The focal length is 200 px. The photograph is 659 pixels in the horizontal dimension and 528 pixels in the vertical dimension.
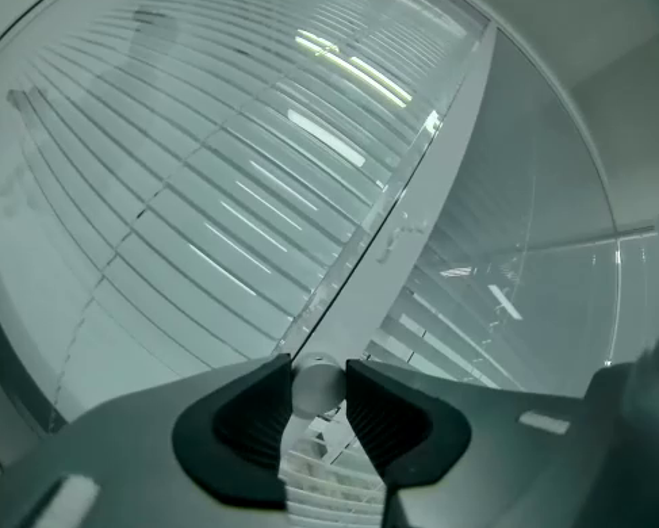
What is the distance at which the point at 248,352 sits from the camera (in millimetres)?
132

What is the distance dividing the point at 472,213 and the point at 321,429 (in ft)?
0.86

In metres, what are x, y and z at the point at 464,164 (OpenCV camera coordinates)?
(0.167, -0.120, 0.211)

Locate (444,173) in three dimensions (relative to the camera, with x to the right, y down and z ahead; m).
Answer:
(0.109, -0.084, 0.170)

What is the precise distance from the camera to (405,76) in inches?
7.61

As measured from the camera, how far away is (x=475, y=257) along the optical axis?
0.652 feet

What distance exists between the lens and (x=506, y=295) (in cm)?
21.0

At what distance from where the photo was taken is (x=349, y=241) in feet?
0.52

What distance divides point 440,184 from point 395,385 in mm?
171

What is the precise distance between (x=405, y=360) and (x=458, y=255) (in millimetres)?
117

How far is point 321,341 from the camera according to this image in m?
0.13

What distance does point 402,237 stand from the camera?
5.86 inches

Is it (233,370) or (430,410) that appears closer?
(430,410)

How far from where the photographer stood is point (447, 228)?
7.51 inches

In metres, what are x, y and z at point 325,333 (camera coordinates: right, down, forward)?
(-0.002, 0.046, 0.130)

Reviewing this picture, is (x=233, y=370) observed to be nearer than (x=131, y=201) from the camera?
Yes

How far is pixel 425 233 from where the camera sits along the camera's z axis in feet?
0.51

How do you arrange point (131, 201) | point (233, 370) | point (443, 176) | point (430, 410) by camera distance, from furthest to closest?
point (443, 176)
point (131, 201)
point (233, 370)
point (430, 410)

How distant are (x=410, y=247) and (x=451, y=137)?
137 mm

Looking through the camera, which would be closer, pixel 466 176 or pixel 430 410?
pixel 430 410

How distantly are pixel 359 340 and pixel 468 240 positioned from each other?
0.539 ft

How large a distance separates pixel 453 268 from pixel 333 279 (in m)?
0.13

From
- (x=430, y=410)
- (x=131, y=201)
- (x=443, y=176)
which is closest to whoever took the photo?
(x=430, y=410)
